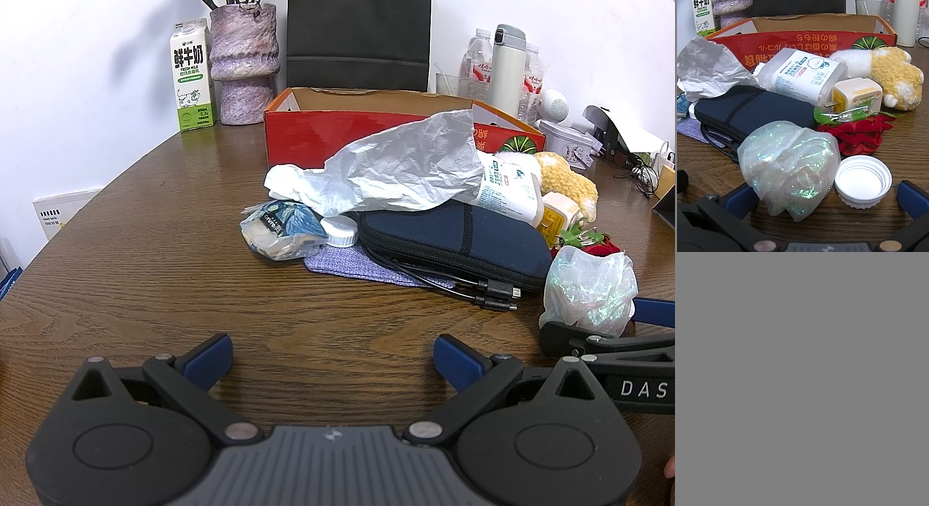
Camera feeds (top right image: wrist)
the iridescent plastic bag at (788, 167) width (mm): 53
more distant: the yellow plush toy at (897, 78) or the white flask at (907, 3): white flask
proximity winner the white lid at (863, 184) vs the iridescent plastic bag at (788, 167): iridescent plastic bag
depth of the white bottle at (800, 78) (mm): 208
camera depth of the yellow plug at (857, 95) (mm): 192
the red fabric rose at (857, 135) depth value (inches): 6.3
